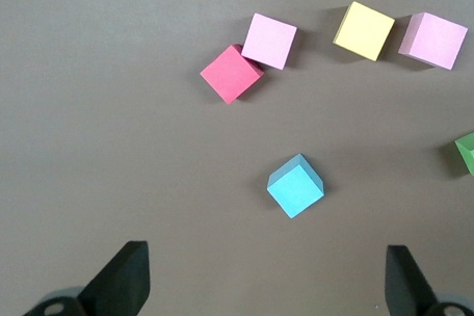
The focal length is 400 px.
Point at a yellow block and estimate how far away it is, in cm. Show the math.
Pixel: (365, 28)
Opposite edges: (342, 21), (385, 40)
Span in pixels = √((385 − 342)² + (40 − 21)²) = 47 px
Physical span ≈ 6.3 cm
Depth = focal length × physical span ÷ span in pixels = 400 × 6.3 ÷ 47 = 53.6 cm
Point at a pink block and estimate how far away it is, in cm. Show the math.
Pixel: (231, 73)
Opposite edges: (214, 89), (247, 59)
Span in pixels = √((247 − 214)² + (89 − 59)²) = 45 px
Physical span ≈ 6.2 cm
Depth = focal length × physical span ÷ span in pixels = 400 × 6.2 ÷ 45 = 55.1 cm
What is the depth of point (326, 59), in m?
0.610
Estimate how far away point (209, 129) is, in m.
0.632
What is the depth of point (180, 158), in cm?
64.1
